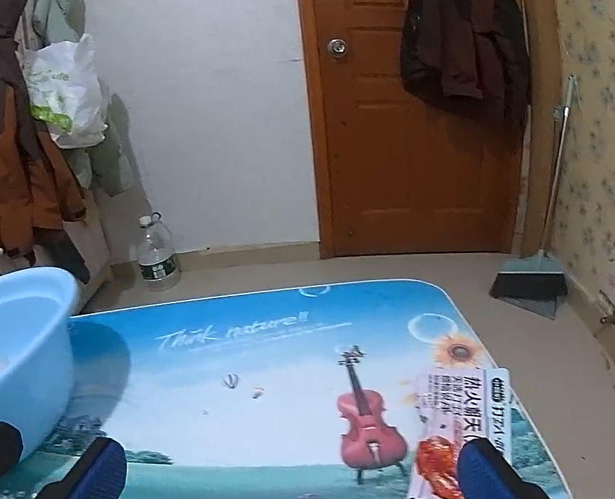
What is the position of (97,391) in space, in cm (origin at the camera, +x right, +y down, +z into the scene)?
(-19.3, 12.3, 30.6)

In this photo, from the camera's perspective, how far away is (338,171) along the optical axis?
1.594 m

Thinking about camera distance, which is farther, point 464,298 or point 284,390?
point 464,298

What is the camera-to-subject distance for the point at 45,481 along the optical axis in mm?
209

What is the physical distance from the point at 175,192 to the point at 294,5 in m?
0.933

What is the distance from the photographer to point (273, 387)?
30.3 centimetres

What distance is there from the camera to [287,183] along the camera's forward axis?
163.3 cm

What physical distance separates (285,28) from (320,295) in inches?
51.28

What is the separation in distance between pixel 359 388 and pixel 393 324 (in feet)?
0.319

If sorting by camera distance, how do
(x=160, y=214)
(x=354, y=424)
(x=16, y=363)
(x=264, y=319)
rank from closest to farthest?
(x=16, y=363) → (x=354, y=424) → (x=264, y=319) → (x=160, y=214)

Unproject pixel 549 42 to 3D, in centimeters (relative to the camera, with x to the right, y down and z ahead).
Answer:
(92.3, -85.6, 116.6)

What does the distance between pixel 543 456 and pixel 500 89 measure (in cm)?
137.5

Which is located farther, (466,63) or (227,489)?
(466,63)

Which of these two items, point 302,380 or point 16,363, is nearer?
point 16,363

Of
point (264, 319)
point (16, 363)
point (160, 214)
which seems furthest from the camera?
point (160, 214)

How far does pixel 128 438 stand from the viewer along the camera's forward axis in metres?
0.253

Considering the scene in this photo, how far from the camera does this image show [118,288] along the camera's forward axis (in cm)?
167.9

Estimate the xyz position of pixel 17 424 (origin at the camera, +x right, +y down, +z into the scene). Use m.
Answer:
(-0.204, 0.112, 0.200)

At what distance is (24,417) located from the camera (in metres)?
0.206

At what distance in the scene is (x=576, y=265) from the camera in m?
1.283

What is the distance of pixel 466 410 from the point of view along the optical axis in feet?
0.836

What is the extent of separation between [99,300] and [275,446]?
164.0cm

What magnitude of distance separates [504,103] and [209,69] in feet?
3.679
